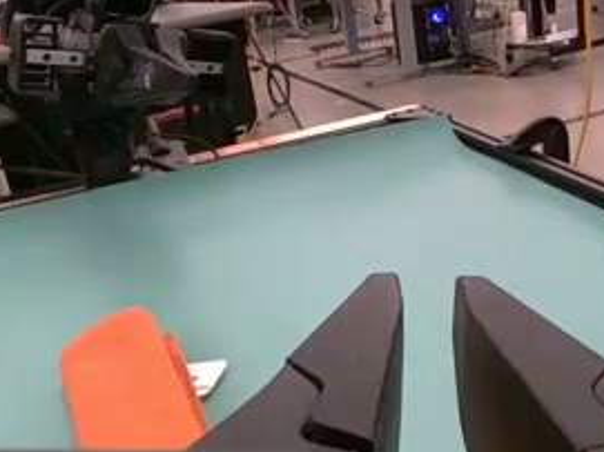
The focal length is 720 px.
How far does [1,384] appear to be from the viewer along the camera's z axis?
1.484 ft

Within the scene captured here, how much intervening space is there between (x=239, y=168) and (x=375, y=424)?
2.367 feet

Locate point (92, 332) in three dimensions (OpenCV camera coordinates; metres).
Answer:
(-0.116, 0.059, 0.413)

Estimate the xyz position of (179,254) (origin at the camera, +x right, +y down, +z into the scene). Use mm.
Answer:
(-97, 22, 589)

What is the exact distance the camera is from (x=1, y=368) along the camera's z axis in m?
0.47

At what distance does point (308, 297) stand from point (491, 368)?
16.15 inches

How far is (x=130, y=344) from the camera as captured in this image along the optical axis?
395 millimetres

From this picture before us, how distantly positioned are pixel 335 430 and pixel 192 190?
2.229 feet

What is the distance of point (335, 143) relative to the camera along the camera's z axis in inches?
31.50

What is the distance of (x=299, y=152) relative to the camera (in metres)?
0.80

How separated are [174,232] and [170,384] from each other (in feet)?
0.95

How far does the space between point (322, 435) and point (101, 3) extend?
572 mm

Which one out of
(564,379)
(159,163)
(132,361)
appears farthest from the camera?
(159,163)

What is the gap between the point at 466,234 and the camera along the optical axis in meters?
0.54

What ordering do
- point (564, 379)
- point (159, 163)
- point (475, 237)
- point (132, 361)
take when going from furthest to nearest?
1. point (159, 163)
2. point (475, 237)
3. point (132, 361)
4. point (564, 379)

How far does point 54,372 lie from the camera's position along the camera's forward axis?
0.45 m

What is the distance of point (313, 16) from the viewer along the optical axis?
4447 mm

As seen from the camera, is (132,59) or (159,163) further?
(159,163)

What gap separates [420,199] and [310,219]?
9.6 cm

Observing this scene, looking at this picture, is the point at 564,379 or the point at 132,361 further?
the point at 132,361

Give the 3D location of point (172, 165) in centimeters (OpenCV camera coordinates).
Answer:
(-14.5, -6.9, 82.7)

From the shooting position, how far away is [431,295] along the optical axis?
0.47m

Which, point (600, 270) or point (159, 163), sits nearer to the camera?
point (600, 270)
